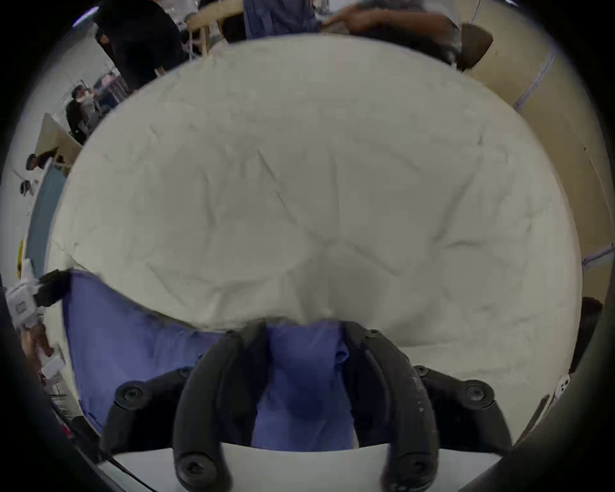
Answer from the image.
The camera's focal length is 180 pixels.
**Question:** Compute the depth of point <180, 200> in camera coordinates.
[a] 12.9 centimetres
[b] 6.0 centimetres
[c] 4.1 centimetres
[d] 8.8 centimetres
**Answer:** a

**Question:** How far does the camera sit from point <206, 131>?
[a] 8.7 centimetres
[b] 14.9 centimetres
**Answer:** b

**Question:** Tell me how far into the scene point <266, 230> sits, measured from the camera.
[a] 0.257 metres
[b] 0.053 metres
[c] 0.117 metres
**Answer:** c

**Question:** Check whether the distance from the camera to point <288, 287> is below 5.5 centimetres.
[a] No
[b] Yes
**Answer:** a

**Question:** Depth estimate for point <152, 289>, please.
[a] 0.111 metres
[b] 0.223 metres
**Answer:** a

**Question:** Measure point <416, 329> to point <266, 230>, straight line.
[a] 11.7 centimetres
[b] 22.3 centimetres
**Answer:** a

